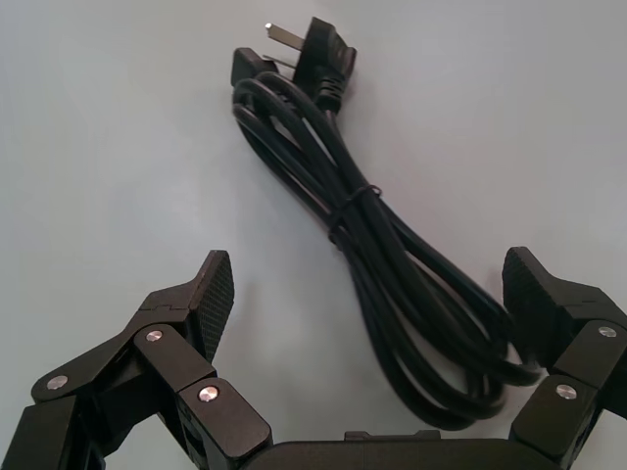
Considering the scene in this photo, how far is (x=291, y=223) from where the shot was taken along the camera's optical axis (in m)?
0.205

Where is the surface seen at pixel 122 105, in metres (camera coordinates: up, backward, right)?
(0.073, -0.245, -0.106)

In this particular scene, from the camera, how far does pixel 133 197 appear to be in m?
0.223

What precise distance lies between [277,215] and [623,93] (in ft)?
0.609

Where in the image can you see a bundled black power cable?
[385, 255]

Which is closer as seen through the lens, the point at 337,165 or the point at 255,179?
the point at 337,165

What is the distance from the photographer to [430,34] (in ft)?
0.777

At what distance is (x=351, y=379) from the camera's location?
0.176m

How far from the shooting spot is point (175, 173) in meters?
0.224

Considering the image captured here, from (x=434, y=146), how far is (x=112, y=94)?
7.18 inches

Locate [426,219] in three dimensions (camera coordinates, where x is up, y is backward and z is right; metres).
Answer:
(0.007, -0.197, 0.053)

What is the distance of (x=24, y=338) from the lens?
201 millimetres

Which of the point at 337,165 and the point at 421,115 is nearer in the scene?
the point at 337,165

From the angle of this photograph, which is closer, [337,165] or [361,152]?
[337,165]

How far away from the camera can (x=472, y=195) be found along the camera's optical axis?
0.650ft

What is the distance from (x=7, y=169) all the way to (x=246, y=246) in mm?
144

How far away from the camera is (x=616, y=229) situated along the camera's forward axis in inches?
7.19

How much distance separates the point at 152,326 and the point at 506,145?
0.586 ft
